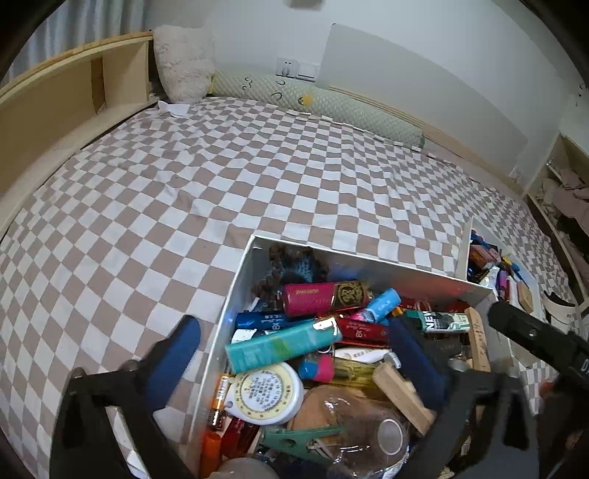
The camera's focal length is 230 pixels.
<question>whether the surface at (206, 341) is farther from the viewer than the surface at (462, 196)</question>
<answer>No</answer>
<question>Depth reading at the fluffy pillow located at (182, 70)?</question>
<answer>Approximately 0.538 m</answer>
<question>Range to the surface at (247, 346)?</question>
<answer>Approximately 0.138 m</answer>
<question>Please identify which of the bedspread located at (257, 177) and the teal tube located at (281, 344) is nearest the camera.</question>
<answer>The teal tube</answer>
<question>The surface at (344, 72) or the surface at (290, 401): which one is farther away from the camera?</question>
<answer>The surface at (344, 72)</answer>
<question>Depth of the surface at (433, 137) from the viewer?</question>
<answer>Approximately 0.854 m</answer>
